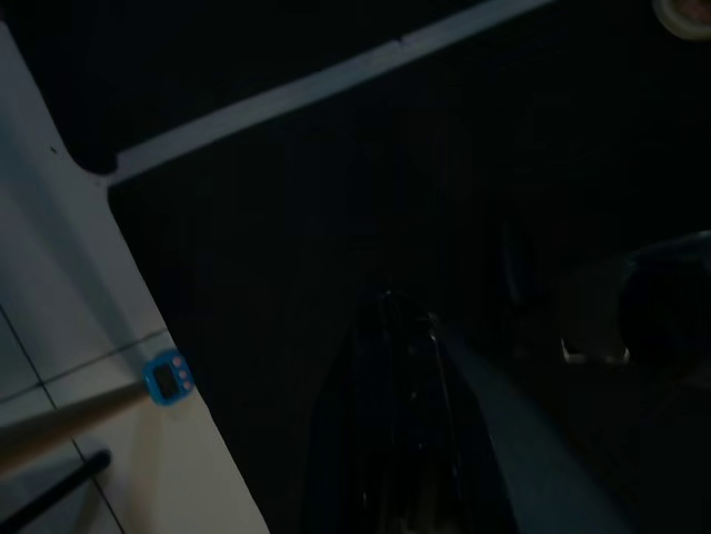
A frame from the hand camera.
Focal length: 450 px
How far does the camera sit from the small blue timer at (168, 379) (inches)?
Roughly 23.4 inches.
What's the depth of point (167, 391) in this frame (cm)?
Roughly 59.5 centimetres.
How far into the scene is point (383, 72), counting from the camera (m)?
Roughly 0.551 metres.
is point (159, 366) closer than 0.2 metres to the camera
No.
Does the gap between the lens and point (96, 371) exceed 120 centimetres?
No.
